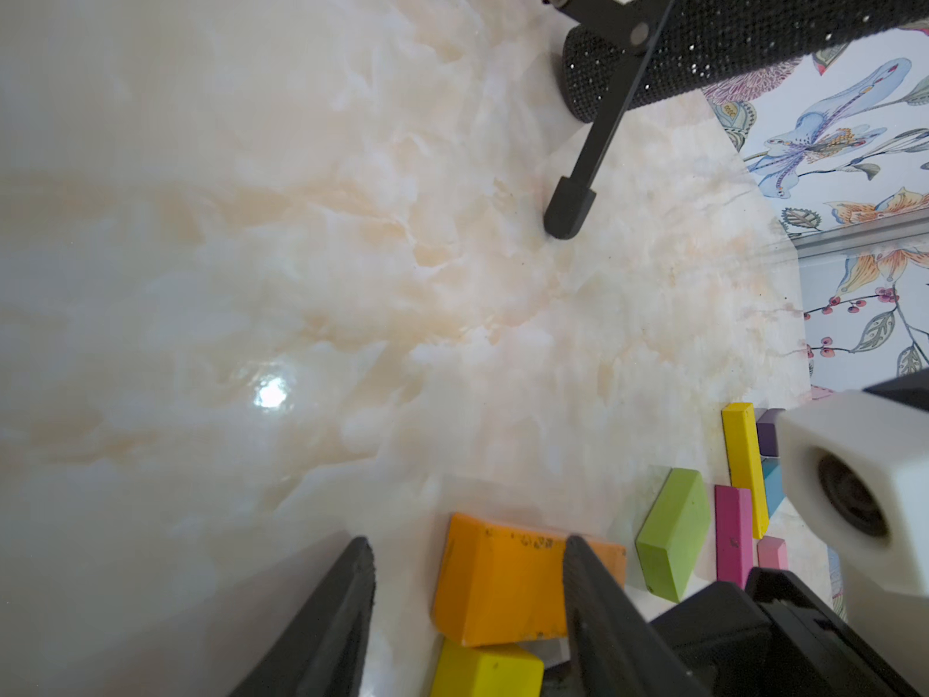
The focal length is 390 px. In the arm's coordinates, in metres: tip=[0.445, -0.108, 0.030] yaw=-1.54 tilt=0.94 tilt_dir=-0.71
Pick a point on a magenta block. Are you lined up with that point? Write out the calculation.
Magenta block: pixel (733, 530)
Going straight down, the gripper lands at: (422, 541)
Error right in the picture ~ 0.251 m
Error up in the picture ~ -0.041 m, after correcting for the viewing angle (in raw pixels, the point is above the landing spot)
Picture right, in the arm's axes = (cos(yaw), sin(yaw)) = (cos(-1.54), sin(-1.54)) = (0.031, -1.000)
Picture up, in the arm's axes = (-sin(yaw), cos(yaw)) = (1.000, 0.031)
Move = error right * picture right + error up * picture up = 0.251 * (0.031, -1.000) + (-0.041) * (1.000, 0.031) = (-0.033, -0.252) m
New position = tip + move = (0.445, -0.108) + (-0.033, -0.252) = (0.412, -0.360) m
Length of the move = sqrt((-0.033)**2 + (-0.252)**2) = 0.254 m
Lined up (within 0.02 m)? 0.254 >= 0.02, so no
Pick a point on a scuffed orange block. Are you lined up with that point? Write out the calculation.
Scuffed orange block: pixel (497, 580)
Going straight down, the gripper lands at: (422, 541)
Error right in the picture ~ 0.017 m
Error up in the picture ~ -0.010 m
Picture right, in the arm's axes = (cos(yaw), sin(yaw)) = (cos(-1.54), sin(-1.54)) = (0.031, -1.000)
Picture up, in the arm's axes = (-sin(yaw), cos(yaw)) = (1.000, 0.031)
Move = error right * picture right + error up * picture up = 0.017 * (0.031, -1.000) + (-0.010) * (1.000, 0.031) = (-0.009, -0.017) m
New position = tip + move = (0.445, -0.108) + (-0.009, -0.017) = (0.436, -0.125) m
Length of the move = sqrt((-0.009)**2 + (-0.017)**2) = 0.019 m
Lined up (within 0.02 m)? 0.019 < 0.02, so yes
